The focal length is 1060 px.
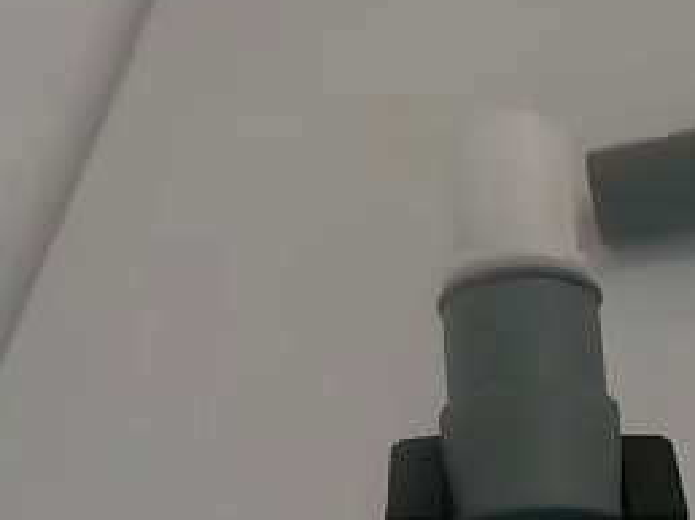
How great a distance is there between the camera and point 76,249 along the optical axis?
0.37 m

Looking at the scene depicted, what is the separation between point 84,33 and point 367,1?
0.11 metres

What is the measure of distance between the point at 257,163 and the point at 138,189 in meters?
0.04

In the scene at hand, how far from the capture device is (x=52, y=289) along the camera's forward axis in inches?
14.23

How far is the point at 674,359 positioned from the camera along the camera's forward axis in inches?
11.78

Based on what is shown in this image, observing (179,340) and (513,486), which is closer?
(513,486)

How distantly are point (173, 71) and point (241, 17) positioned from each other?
35 millimetres

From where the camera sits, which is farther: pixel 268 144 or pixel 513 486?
pixel 268 144

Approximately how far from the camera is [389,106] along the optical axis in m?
0.38

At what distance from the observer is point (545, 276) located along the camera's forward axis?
0.16m

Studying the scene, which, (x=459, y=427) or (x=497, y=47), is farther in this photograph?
(x=497, y=47)

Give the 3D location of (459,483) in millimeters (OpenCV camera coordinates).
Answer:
(16, 32, 149)

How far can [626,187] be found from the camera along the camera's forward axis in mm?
317

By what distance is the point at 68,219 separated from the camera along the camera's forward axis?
38.0 centimetres

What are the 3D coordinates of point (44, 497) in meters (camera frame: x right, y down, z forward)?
(-0.087, 0.069, 0.315)

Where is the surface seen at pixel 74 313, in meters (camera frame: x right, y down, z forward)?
(-0.086, 0.018, 0.353)

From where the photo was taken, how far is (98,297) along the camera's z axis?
1.169 feet

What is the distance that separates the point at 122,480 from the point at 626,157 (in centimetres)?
17.6

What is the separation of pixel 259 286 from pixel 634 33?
161 mm

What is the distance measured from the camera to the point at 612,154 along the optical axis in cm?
31.6

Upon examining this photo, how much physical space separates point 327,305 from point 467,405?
186 mm
